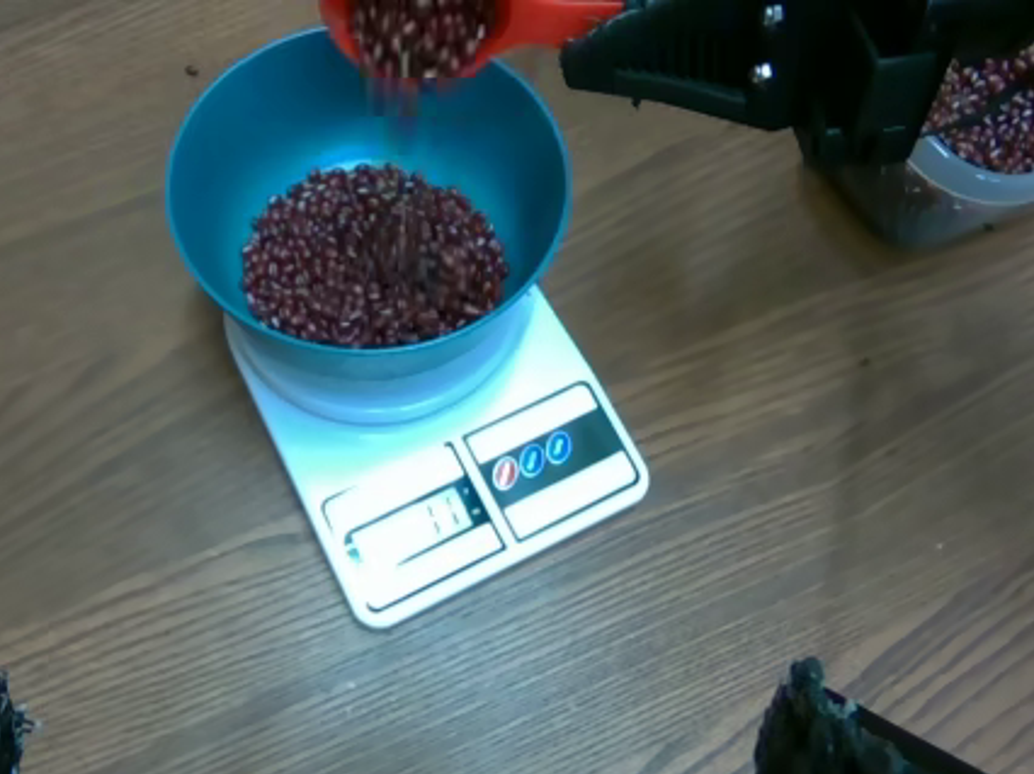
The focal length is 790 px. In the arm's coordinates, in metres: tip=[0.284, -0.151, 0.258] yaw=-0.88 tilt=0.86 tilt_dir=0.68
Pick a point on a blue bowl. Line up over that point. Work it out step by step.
Blue bowl: pixel (282, 122)
Where the gripper would land: (386, 757)
Offset right in the image ≈ -0.055 m
Offset up in the image ≈ 0.277 m
Image right, in the arm's axes = (cos(yaw), sin(yaw)) = (cos(-0.88), sin(-0.88)) = (0.637, -0.771)
Image up, in the arm's axes = (-sin(yaw), cos(yaw)) = (0.771, 0.637)
Move = offset right × image right + offset up × image up = -0.055 × (0.637, -0.771) + 0.277 × (0.771, 0.637) = (0.179, 0.219) m
Target = tip + move = (0.284, -0.151) + (0.179, 0.219) = (0.463, 0.068) m
Distance to move = √(0.179² + 0.219²) = 0.283 m
Lined up already (within 0.02 m)? 0.283 ≥ 0.02, so no
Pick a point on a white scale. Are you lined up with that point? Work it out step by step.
White scale: pixel (464, 462)
Where the gripper would land: (386, 757)
Offset right in the image ≈ 0.034 m
Offset up in the image ≈ 0.128 m
Image right, in the arm's axes = (cos(yaw), sin(yaw)) = (cos(-0.88), sin(-0.88)) = (0.637, -0.771)
Image up, in the arm's axes = (-sin(yaw), cos(yaw)) = (0.771, 0.637)
Move = offset right × image right + offset up × image up = 0.034 × (0.637, -0.771) + 0.128 × (0.771, 0.637) = (0.120, 0.055) m
Target = tip + move = (0.284, -0.151) + (0.120, 0.055) = (0.404, -0.096) m
Distance to move = √(0.120² + 0.055²) = 0.132 m
Lined up (within 0.02 m)? 0.132 ≥ 0.02, so no
